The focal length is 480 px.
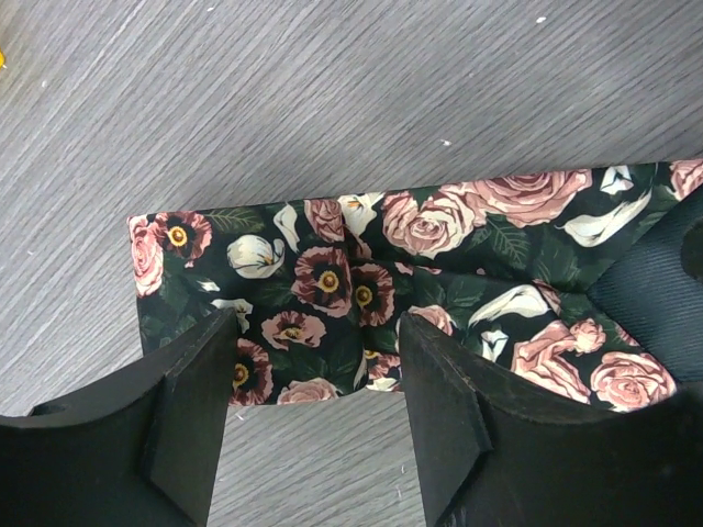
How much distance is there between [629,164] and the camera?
147 millimetres

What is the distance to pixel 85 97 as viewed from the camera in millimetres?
195

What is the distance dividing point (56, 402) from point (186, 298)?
66mm

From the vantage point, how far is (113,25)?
0.611 feet

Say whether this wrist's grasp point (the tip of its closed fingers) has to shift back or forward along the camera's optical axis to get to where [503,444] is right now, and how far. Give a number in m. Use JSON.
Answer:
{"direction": "back", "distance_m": 0.083}

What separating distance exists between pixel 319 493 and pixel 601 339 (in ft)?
0.402

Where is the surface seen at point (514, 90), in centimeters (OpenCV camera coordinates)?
(5.1, -5.5, 15.2)

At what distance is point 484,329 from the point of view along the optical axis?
152 mm

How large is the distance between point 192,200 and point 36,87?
0.093 meters

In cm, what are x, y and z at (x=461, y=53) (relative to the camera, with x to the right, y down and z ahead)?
(3.5, -6.8, 15.5)

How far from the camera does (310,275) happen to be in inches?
5.47

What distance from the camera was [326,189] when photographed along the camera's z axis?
0.173 meters

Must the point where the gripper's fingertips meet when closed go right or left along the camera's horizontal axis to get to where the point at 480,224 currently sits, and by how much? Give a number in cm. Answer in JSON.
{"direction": "right", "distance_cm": 5.3}

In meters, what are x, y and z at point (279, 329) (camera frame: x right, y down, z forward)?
(-0.021, 0.020, 0.139)

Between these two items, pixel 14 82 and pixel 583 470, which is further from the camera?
pixel 14 82

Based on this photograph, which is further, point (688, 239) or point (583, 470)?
point (688, 239)

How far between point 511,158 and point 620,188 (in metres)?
0.032

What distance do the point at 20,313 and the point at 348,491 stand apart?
178 millimetres

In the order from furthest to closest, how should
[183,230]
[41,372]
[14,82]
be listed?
[41,372] → [14,82] → [183,230]

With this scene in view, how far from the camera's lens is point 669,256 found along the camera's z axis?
14.3cm

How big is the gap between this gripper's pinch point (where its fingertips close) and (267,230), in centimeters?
3.4

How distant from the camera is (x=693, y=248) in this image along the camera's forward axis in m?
0.103

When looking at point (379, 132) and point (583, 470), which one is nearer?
point (583, 470)

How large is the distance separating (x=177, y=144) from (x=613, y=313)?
6.59 inches

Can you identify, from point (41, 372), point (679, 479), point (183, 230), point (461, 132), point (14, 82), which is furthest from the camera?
point (41, 372)

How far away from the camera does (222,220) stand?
13.4cm

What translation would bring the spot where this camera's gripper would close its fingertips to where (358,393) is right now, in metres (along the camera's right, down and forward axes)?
(0.014, 0.031, 0.033)
